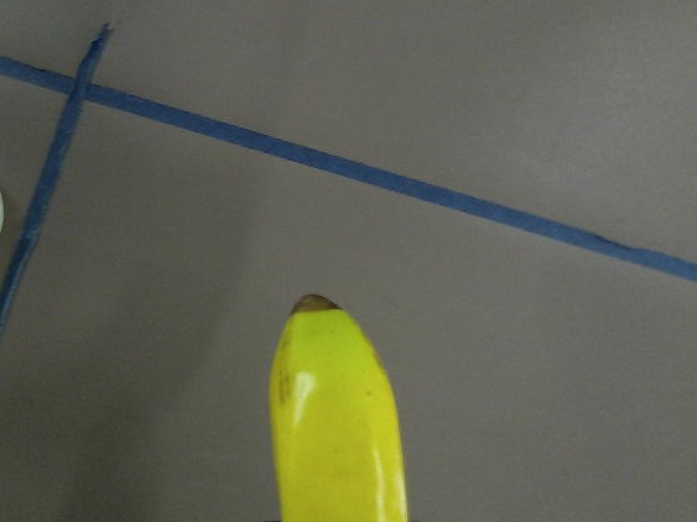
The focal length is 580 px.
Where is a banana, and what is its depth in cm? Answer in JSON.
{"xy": [338, 449], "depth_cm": 14.0}
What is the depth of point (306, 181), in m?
0.311
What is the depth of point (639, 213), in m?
0.317
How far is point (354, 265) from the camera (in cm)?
30.6
